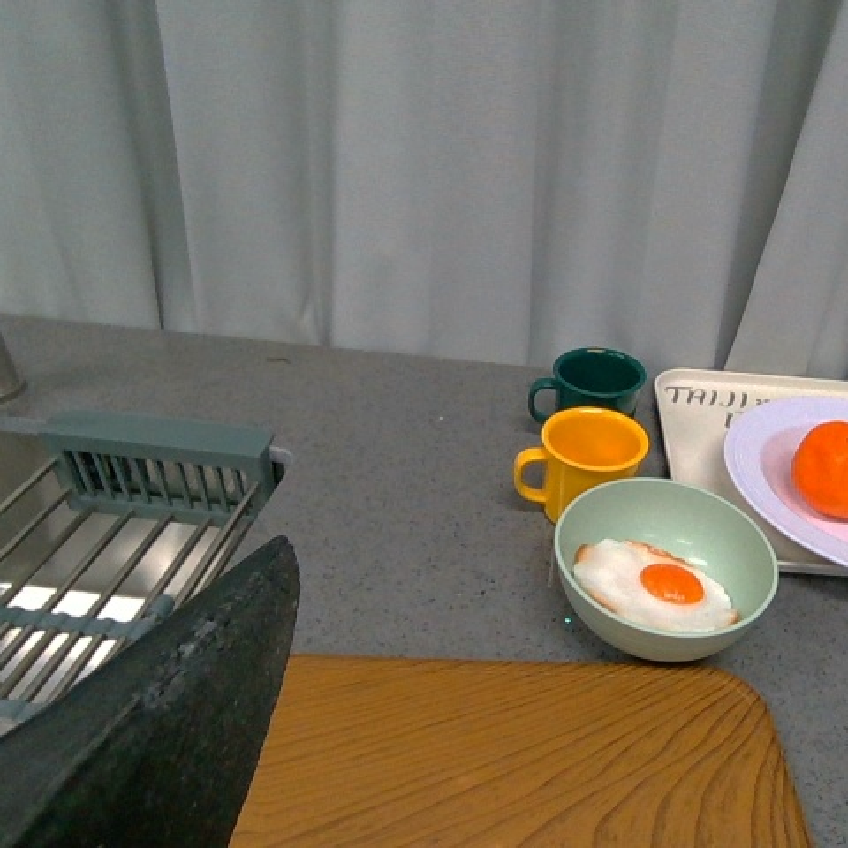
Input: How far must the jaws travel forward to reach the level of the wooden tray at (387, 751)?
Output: 14.8 cm
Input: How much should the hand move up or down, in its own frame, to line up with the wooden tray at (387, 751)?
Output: 24.9 cm down
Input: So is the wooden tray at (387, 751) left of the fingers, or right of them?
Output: Left
